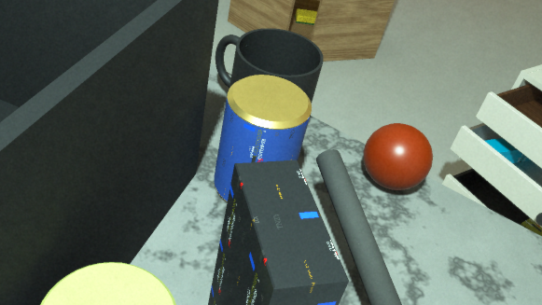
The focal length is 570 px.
Q1. From where this photo was taken, how far away is the can at <260, 125>? Roughly is fine.
A1. 469 millimetres.

Q2. Which is nearer to the camera, would you say: the ball at <397, 157> or the box at <272, 267>?
A2. The box.

Q3. Is point <174, 175> located more distant from the camera compared to point <288, 18>? Return a boolean.
A3. False

Q4. Can you tell if point <149, 186> is more than 280 millimetres away from the camera? Return a boolean.
A4. True

Q5. Determine whether point <269, 154> or point <273, 44> is closer to the camera.
A5. Point <269, 154>.

Q6. Along the viewing direction, how far away is point <6, 261>? Roughly is fine.
A6. 284 millimetres.

